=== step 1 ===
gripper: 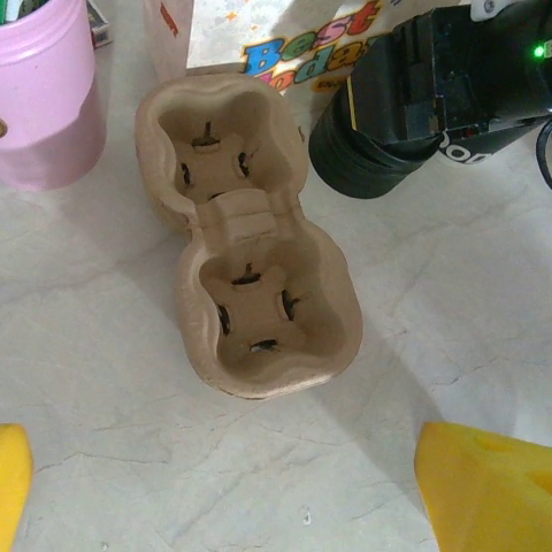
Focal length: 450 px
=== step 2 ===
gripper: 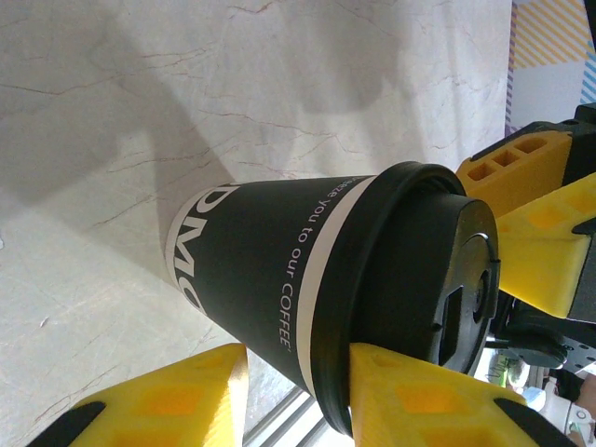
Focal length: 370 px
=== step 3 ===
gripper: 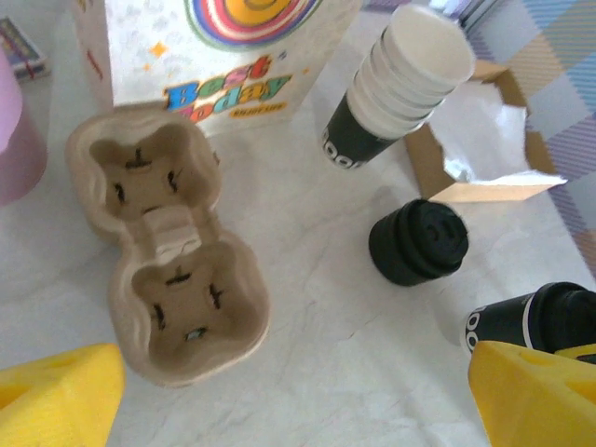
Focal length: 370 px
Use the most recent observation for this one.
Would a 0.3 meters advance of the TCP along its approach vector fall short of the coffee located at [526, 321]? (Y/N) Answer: N
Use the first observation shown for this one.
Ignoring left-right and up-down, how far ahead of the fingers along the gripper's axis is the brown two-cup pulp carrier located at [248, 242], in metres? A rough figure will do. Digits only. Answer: 0.20
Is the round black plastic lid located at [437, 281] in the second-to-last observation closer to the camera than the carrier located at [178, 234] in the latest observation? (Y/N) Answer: Y
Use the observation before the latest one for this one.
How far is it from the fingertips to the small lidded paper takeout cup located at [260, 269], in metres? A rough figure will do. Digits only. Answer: 0.03
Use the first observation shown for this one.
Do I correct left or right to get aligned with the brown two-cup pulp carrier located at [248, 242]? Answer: right
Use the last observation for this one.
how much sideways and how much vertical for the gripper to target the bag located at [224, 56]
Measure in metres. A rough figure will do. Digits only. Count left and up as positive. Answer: (+0.06, +0.07)
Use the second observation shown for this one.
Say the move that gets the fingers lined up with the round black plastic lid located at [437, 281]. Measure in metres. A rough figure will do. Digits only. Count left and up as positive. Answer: (-0.03, +0.02)
